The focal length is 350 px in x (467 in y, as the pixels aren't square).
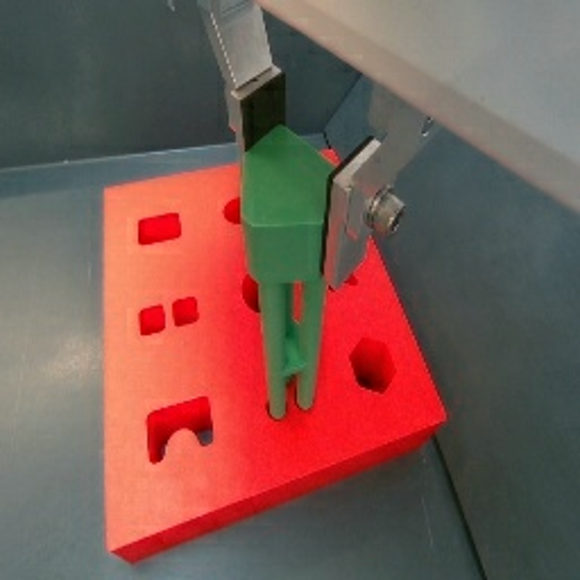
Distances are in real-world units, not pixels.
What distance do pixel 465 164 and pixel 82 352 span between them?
36.2 centimetres

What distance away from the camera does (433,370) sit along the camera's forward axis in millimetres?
303

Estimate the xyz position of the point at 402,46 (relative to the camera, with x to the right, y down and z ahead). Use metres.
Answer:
(0.022, -0.033, 0.064)

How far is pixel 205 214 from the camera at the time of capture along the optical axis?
317 mm

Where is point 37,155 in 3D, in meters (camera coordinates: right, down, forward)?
(-0.275, -0.113, 0.391)

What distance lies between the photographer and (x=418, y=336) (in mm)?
319

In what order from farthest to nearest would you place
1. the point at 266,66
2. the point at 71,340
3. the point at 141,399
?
1. the point at 71,340
2. the point at 141,399
3. the point at 266,66

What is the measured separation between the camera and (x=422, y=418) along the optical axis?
0.821 ft

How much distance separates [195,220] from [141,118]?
0.517ft

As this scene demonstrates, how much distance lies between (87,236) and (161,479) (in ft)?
0.747

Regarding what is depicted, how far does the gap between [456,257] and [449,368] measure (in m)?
0.073

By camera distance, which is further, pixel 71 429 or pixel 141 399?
pixel 71 429

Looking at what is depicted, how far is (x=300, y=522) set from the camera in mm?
259

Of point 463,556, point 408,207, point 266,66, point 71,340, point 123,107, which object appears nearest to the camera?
point 266,66

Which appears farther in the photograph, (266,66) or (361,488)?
(361,488)

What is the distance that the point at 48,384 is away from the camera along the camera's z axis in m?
0.288

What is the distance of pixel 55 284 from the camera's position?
0.330m

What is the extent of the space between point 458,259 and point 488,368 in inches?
2.91

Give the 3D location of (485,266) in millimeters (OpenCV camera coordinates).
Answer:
(167, -15, 290)

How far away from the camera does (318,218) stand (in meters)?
0.120

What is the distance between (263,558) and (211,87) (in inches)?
14.01

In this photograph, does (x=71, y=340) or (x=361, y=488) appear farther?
(x=71, y=340)

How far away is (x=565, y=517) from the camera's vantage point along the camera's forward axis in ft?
0.740
